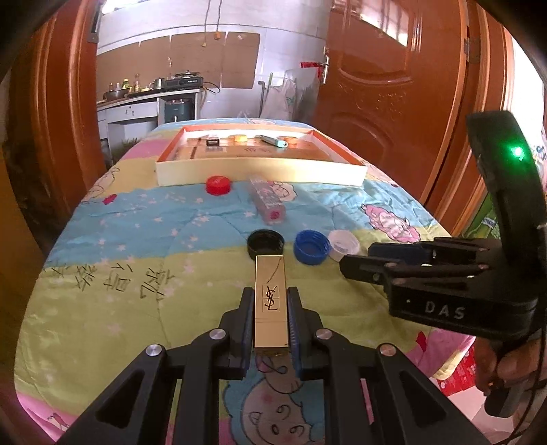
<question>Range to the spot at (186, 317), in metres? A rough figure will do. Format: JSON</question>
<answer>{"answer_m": 0.12}</answer>
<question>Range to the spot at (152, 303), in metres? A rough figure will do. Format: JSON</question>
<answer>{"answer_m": 0.12}</answer>
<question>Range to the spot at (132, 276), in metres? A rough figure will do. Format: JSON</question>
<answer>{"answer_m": 0.13}</answer>
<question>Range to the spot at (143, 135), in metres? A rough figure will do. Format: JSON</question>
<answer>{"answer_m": 1.56}</answer>
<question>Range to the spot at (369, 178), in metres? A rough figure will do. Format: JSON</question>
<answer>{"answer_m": 0.34}</answer>
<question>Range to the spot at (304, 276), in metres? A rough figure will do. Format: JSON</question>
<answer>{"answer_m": 0.16}</answer>
